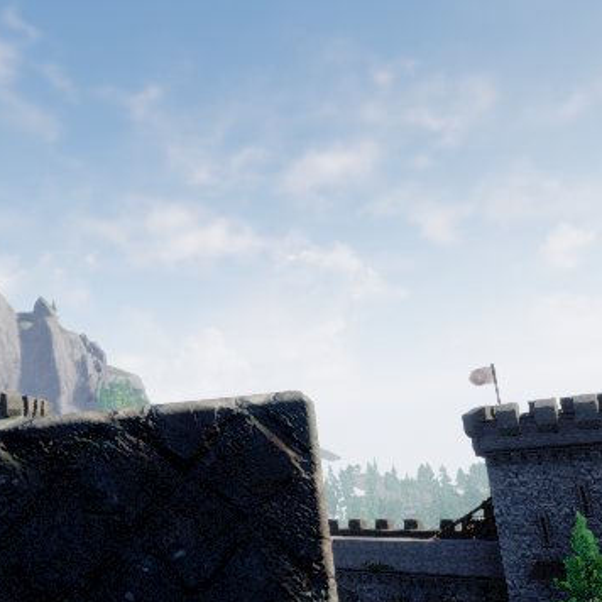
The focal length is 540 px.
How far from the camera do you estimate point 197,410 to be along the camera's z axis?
1638mm

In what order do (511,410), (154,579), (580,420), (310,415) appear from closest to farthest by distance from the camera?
(154,579) < (310,415) < (580,420) < (511,410)

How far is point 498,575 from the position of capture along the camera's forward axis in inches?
1634

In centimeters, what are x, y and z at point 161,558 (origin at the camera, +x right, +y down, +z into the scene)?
(-41, 75, 150)

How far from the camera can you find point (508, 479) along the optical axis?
129 feet

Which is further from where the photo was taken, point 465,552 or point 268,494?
point 465,552

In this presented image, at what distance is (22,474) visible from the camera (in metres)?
1.49

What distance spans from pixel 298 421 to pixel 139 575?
64 cm

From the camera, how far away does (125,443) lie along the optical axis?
1.56m

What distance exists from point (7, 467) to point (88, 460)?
223 mm

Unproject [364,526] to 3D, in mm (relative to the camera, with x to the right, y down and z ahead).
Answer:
(6288, 23157, 53495)

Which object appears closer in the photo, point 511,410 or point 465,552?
point 511,410

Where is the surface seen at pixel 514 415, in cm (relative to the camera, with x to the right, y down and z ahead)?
(1514, 842, 3876)

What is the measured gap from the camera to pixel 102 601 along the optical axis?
1443 millimetres

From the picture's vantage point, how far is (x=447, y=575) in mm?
43598

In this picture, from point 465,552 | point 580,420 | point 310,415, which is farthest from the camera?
point 465,552

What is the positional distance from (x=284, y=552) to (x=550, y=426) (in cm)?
4063

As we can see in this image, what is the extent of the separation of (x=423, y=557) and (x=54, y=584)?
163 ft

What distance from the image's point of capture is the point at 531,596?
3730 cm

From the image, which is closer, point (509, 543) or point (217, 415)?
point (217, 415)

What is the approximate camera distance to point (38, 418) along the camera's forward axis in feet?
5.15

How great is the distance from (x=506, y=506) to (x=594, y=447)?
7.47m

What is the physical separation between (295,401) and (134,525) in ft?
1.96
